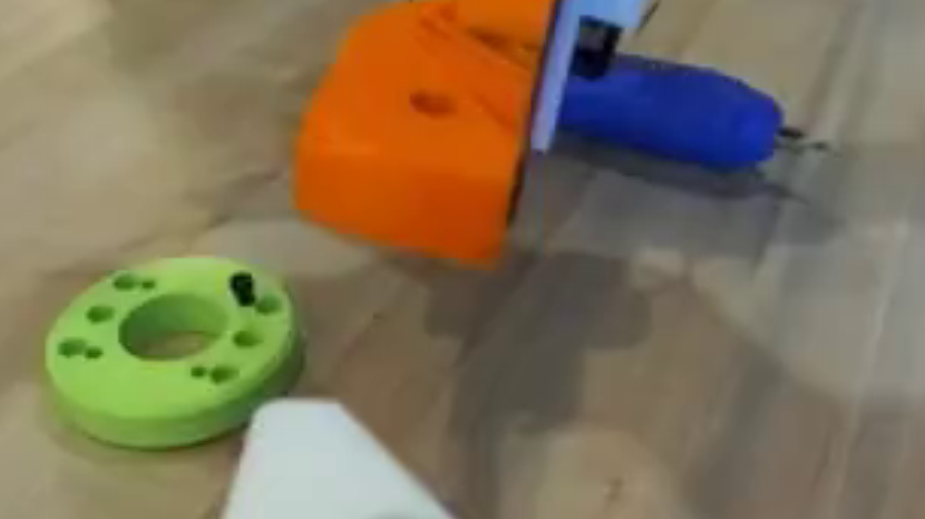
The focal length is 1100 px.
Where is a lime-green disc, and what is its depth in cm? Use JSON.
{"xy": [174, 341], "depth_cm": 42.2}
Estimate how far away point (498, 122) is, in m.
0.20
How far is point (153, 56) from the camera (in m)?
0.61
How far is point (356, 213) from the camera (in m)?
0.19
